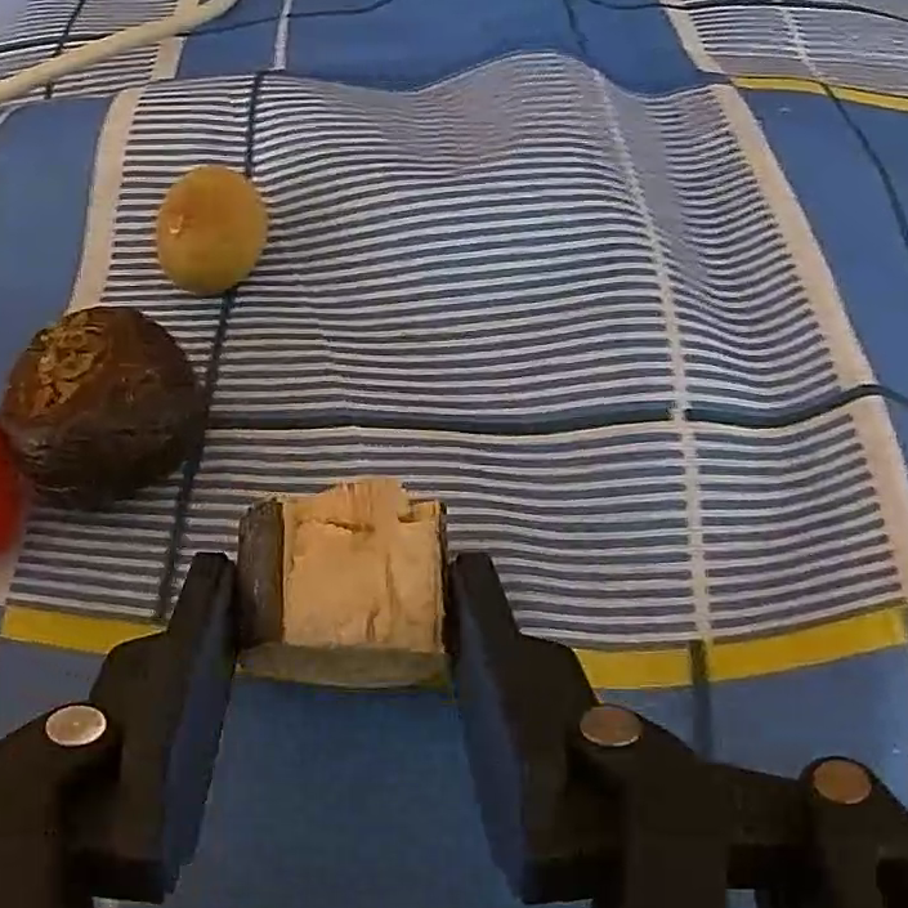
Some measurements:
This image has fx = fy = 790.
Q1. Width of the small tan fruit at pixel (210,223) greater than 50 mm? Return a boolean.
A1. false

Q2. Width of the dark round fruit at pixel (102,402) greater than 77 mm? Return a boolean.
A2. false

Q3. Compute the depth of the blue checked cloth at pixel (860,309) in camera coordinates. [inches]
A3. 5.7 in

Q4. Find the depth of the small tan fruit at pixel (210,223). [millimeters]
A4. 168 mm

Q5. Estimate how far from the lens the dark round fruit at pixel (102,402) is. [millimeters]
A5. 139 mm

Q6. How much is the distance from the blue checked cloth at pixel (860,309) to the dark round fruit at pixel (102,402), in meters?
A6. 0.157 m

